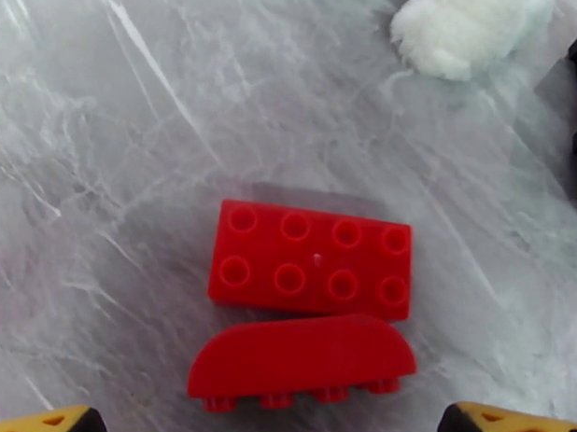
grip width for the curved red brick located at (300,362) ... 0.8 inches
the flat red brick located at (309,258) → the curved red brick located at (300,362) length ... 1.3 inches
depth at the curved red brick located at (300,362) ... 3.9 inches
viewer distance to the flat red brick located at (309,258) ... 4.7 inches
